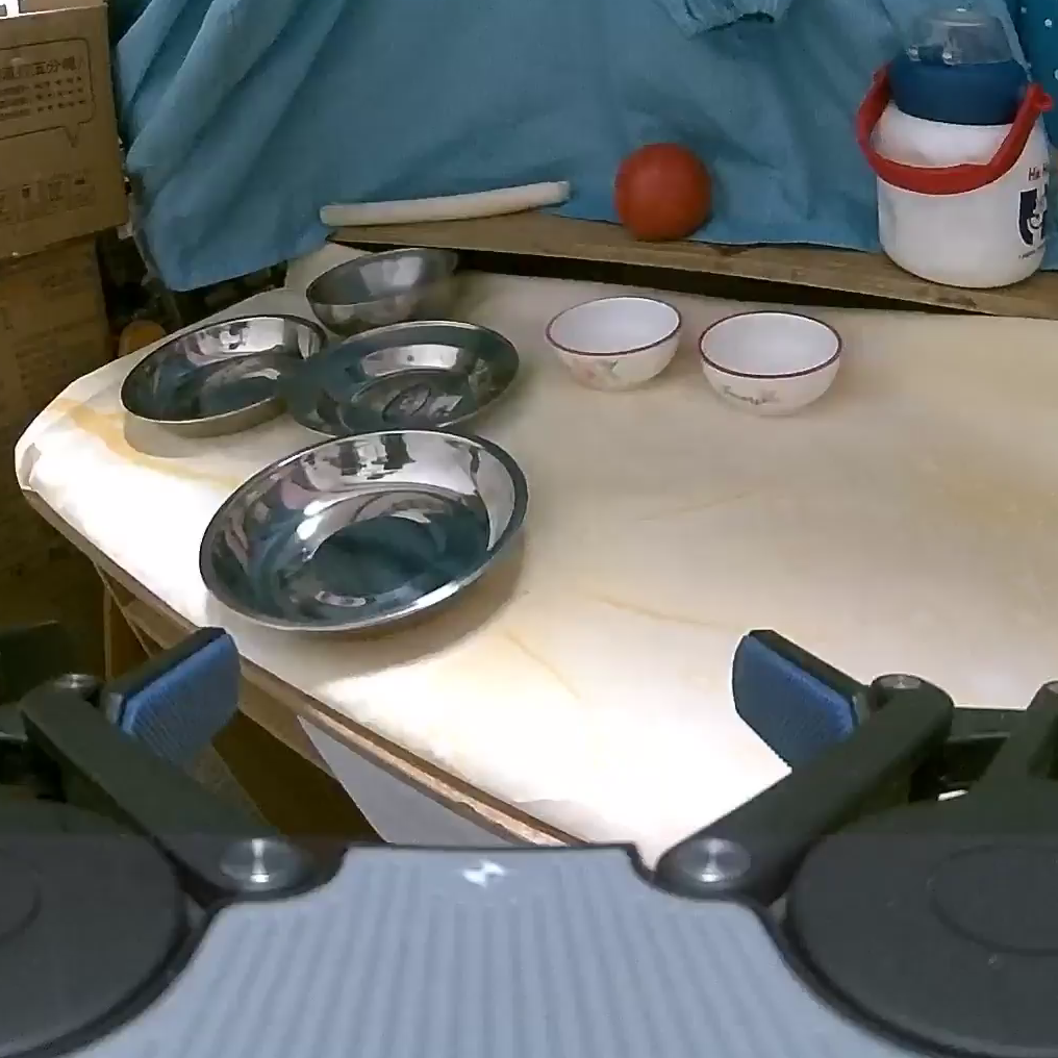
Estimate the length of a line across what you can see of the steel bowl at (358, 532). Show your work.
Real span ≈ 15.9 cm
Edges: (200, 561), (526, 504)
Apparent span = √((526 − 200)² + (561 − 504)²) = 331 px
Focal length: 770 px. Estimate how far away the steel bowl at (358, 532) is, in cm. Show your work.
Depth = focal length × real span / apparent span = 770 × 15.9 / 331 = 37.0 cm
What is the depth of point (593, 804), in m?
0.244
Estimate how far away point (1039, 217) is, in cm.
34.4
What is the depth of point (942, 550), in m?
0.304
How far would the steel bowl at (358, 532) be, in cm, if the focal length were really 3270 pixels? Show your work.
Depth = focal length × real span / apparent span = 3270 × 15.9 / 331 = 157.1 cm
